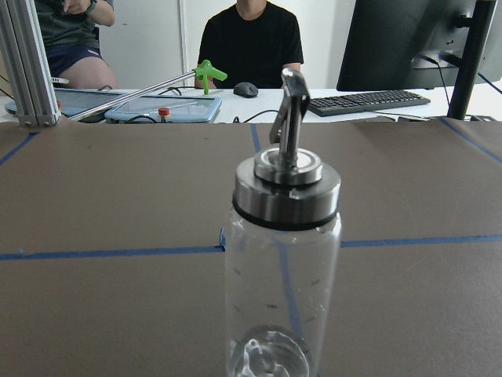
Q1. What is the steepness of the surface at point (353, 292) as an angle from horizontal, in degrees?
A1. 0°

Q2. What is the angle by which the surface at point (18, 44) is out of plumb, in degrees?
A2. 0°

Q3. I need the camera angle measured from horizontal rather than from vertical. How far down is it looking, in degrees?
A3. 29°

